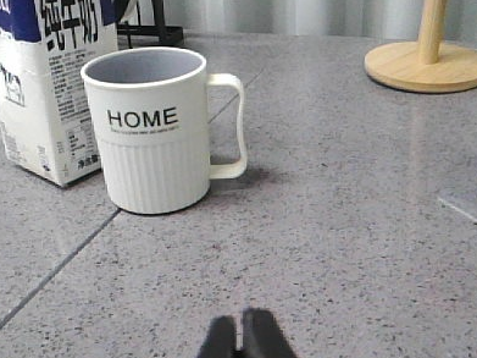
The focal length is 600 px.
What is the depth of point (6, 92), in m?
0.441
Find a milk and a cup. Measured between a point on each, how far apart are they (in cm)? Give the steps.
Milk: pixel (46, 53), depth ≈ 40.2 cm
Cup: pixel (157, 131), depth ≈ 38.4 cm
Offset across the image ≈ 9.3 cm
Depth offset = 40.2 − 38.4 = 1.8 cm
Straight-line distance = √(offset across the image² + depth offset²) = √(9.3² + 1.8²) = 9.5 cm
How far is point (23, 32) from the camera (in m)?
0.394
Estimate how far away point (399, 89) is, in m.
0.600
